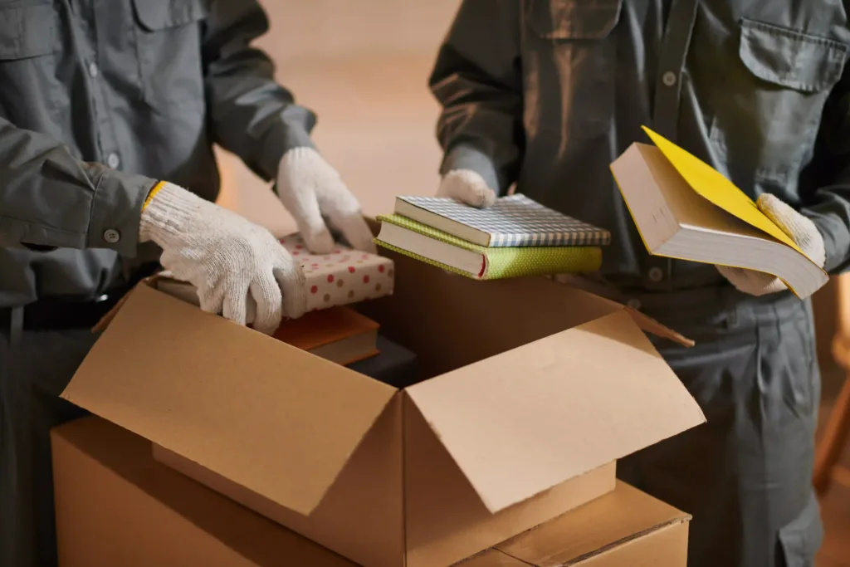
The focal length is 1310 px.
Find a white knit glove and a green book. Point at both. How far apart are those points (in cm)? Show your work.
White knit glove: pixel (224, 258), depth ≈ 116.3 cm
Green book: pixel (482, 255), depth ≈ 115.1 cm
Gap across the image ≈ 22.9 cm
Depth gap = 116.3 - 115.1 = 1.2 cm
Straight-line distance = √(gap across the image² + depth gap²) = √(22.9² + 1.2²) = 22.9 cm
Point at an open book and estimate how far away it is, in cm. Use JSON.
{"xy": [705, 216], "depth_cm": 114.6}
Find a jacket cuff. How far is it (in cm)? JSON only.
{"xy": [117, 212], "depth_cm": 118.7}
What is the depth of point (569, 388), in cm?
106.2
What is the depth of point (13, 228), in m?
1.185
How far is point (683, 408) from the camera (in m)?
1.088
